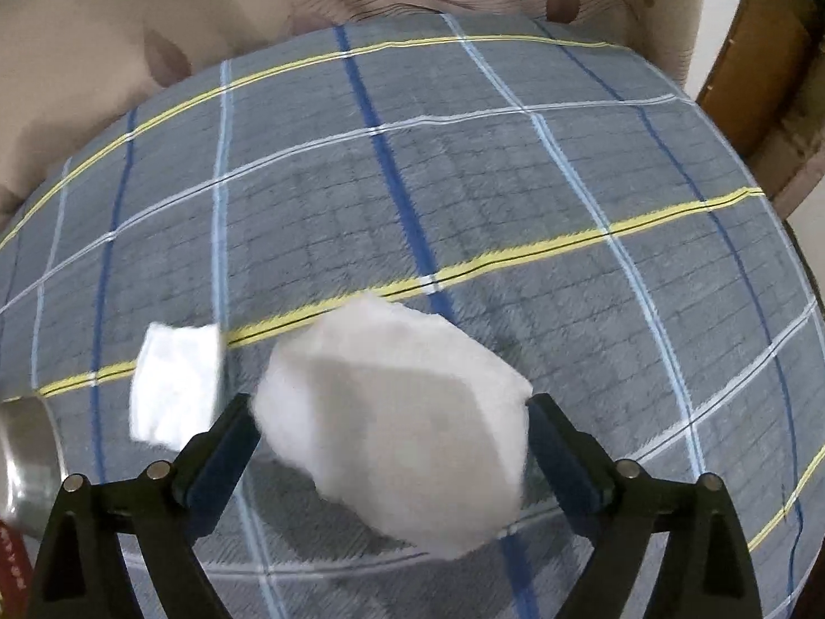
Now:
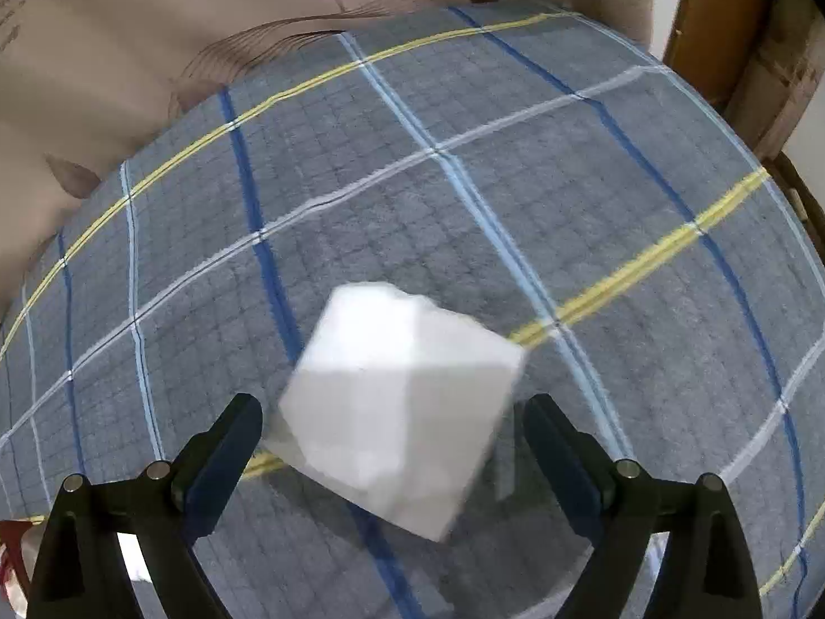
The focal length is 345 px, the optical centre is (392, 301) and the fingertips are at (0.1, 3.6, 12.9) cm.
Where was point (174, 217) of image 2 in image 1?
[279, 108]
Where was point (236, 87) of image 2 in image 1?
[350, 28]
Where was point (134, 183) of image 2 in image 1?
[237, 77]
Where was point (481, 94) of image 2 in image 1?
[556, 84]
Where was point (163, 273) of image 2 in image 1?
[262, 146]
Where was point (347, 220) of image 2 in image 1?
[456, 133]
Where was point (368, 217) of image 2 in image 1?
[472, 135]
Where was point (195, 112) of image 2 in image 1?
[308, 36]
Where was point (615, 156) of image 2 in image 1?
[650, 145]
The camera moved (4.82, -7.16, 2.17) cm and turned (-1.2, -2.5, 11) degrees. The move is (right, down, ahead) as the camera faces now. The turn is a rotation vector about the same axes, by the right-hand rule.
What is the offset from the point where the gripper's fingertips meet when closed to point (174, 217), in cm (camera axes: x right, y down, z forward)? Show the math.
Match in image 1: (279, 108)
Lens distortion: too large to triangulate
Depth ≈ 19.3 cm
Right of the camera ≈ -14.7 cm
Down from the camera ≈ -5.7 cm
Offset = (right, down, depth) − fingertips = (-14.7, -5.7, 19.3) − (0.1, 3.6, 12.9) = (-14.8, -9.3, 6.4) cm
Between the fingers? no
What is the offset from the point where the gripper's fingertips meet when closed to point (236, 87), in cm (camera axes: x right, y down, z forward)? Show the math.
Match in image 1: (350, 28)
Lens distortion: too large to triangulate
Depth ≈ 21.5 cm
Right of the camera ≈ -12.4 cm
Down from the camera ≈ -17.1 cm
Offset = (right, down, depth) − fingertips = (-12.4, -17.1, 21.5) − (0.1, 3.6, 12.9) = (-12.5, -20.7, 8.6) cm
Between the fingers? no
